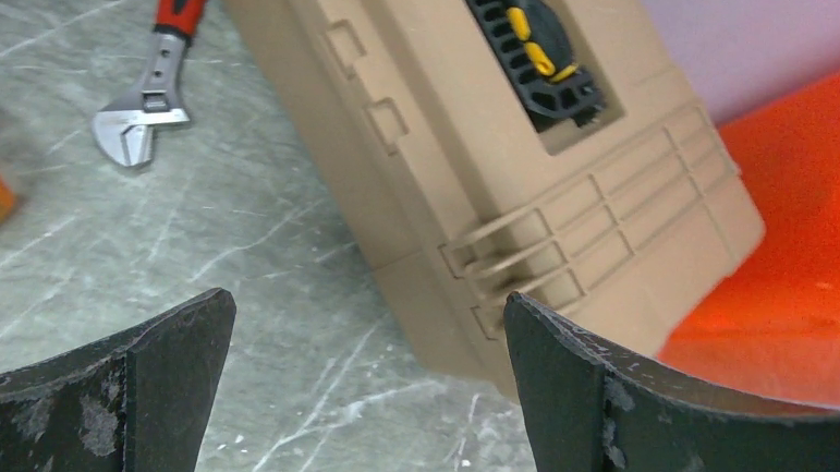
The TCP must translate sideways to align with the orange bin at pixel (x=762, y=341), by 34 cm right.
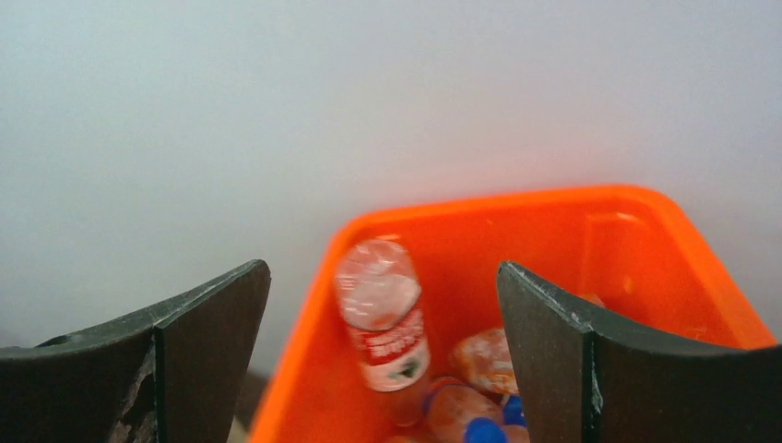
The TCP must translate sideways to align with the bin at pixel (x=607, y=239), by 20 cm right.
